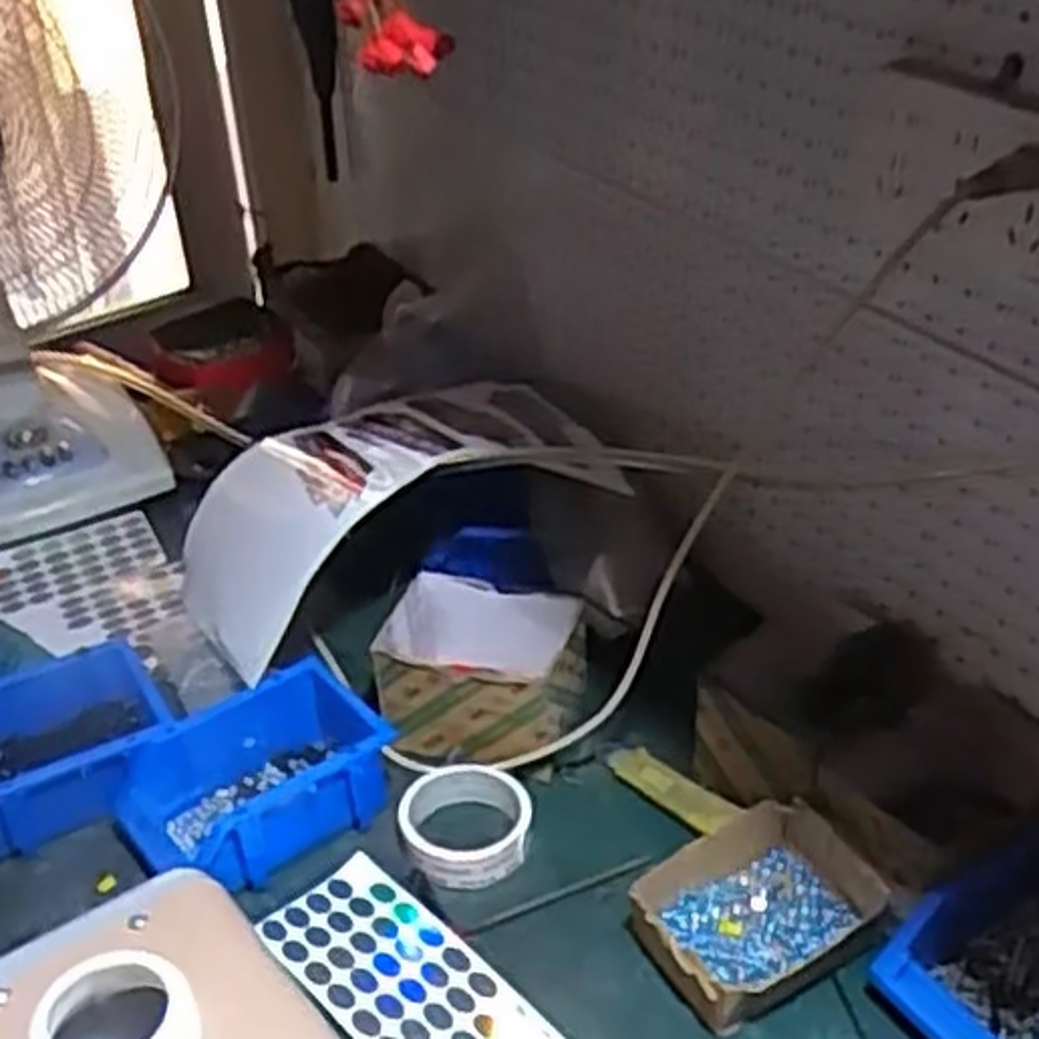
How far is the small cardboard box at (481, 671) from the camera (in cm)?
97.8
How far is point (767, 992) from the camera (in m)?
0.789
